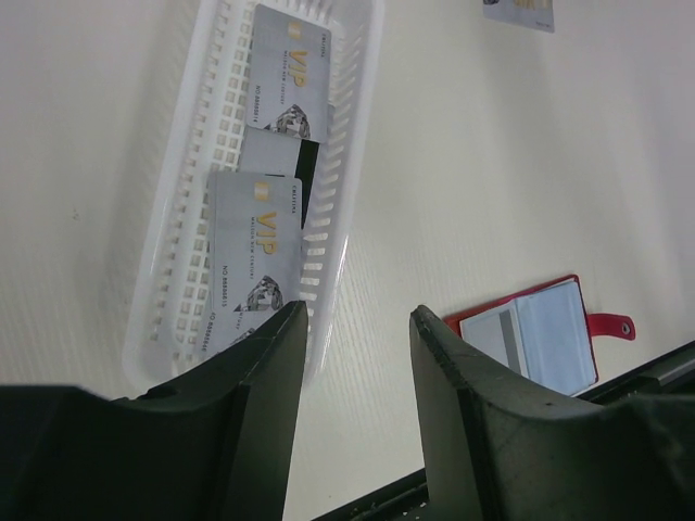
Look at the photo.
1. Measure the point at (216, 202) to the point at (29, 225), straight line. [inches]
around 3.8in
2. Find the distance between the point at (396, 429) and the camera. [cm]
around 30.9cm
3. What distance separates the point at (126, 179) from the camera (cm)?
around 24.2cm
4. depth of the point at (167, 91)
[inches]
around 10.0in
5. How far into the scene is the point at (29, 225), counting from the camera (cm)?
around 22.2cm
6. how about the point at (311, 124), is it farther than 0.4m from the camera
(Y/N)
N
